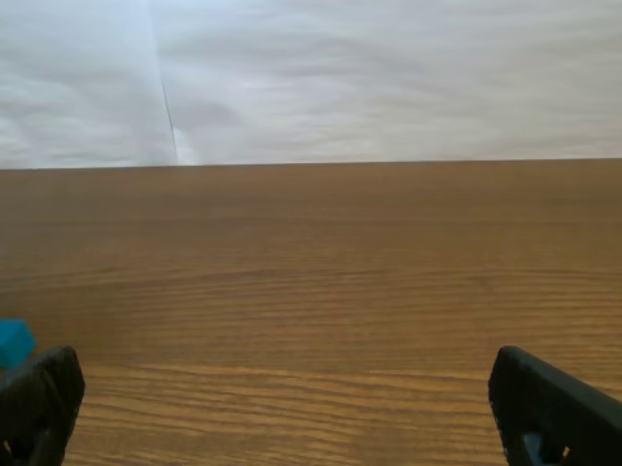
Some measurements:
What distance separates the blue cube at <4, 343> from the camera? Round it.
30 cm
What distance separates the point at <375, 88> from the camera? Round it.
57 cm
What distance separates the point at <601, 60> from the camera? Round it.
54 cm
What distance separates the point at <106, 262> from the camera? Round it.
43 cm
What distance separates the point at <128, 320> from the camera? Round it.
36 cm
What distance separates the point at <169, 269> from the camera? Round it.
42 cm
